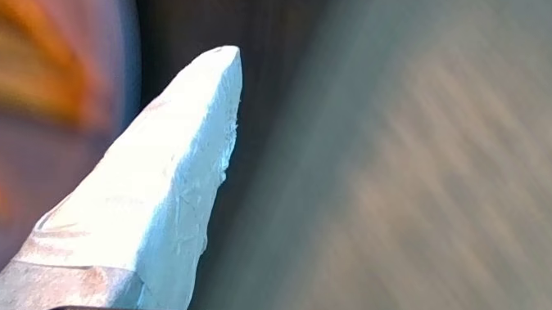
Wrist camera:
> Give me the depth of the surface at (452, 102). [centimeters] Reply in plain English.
It's about 20.3 cm away.
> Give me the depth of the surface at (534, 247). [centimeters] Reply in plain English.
It's about 20.4 cm away.
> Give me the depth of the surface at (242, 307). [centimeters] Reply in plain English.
It's about 27.4 cm away.
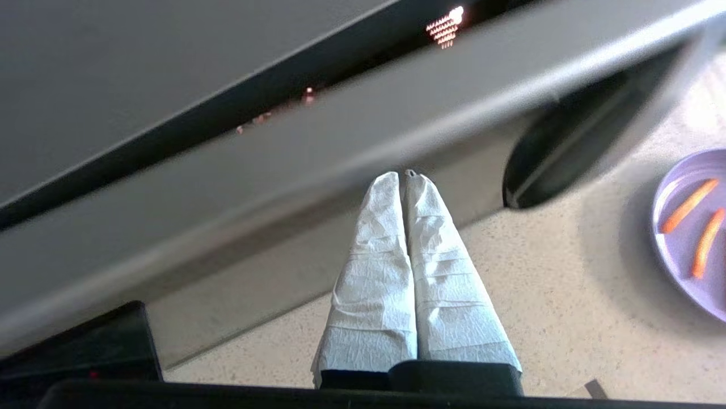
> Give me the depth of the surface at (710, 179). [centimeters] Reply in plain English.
It's about 41.2 cm away.
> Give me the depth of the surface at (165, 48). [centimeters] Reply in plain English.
It's about 12.6 cm away.
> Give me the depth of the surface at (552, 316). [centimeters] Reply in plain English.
It's about 38.3 cm away.
